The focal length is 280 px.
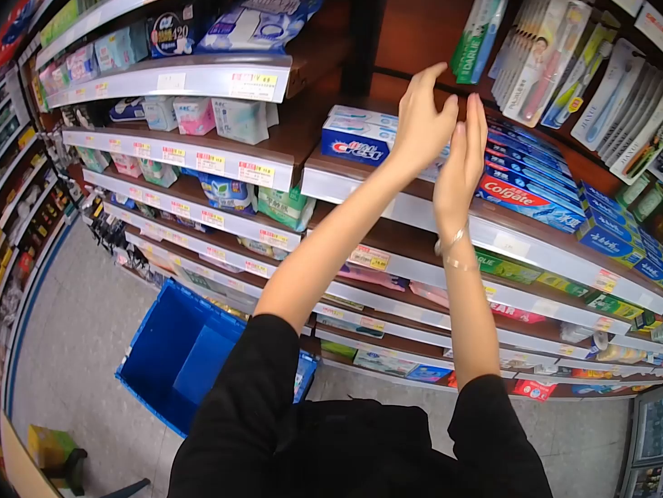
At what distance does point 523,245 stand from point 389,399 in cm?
129.1

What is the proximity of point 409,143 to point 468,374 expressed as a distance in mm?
313

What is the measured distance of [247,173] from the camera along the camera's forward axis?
414 mm

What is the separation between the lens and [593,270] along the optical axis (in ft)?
1.057

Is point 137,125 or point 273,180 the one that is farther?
point 137,125

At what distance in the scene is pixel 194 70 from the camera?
288 mm

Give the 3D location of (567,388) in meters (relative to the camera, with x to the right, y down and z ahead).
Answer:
(1.338, 0.831, 1.026)

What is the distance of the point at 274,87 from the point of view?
27.6cm

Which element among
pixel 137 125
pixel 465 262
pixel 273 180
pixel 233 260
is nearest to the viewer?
pixel 465 262

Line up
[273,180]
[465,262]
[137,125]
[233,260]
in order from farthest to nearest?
[233,260], [137,125], [273,180], [465,262]

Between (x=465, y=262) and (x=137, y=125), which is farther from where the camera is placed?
(x=137, y=125)

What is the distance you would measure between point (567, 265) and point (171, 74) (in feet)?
2.247

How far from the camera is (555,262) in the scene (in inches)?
13.44

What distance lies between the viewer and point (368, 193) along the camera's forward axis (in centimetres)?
27.3

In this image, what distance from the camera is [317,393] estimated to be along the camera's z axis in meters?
1.291

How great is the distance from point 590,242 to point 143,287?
222.6 cm

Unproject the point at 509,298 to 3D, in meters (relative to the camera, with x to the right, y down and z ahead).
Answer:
(0.348, 0.098, 0.463)

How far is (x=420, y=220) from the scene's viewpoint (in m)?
0.370

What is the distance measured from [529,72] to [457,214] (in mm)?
220

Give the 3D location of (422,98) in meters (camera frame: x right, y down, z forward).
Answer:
(0.091, -0.158, 0.250)

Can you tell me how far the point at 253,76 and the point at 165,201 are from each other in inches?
17.93

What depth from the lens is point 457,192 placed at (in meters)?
0.263

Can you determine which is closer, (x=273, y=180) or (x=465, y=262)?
(x=465, y=262)
